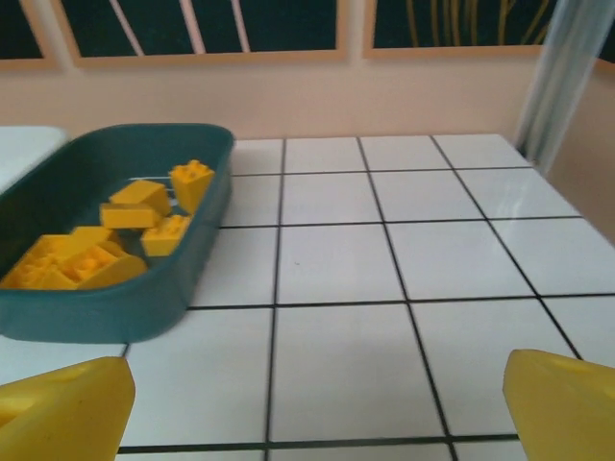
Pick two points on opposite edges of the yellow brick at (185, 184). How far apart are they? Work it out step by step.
Real span ≈ 4.4 cm
Edge pixels: (177, 201), (198, 162)
Apparent span = √((198 - 177)² + (201 - 162)²) = 44 px
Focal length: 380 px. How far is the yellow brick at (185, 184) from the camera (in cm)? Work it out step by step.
Depth = focal length · real span / apparent span = 380 · 4.4 / 44 = 38.0 cm
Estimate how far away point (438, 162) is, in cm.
45.6
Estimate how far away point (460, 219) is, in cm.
36.6
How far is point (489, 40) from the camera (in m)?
0.450
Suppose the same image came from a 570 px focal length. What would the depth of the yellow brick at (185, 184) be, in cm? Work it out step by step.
Depth = focal length · real span / apparent span = 570 · 4.4 / 44 = 57.0 cm
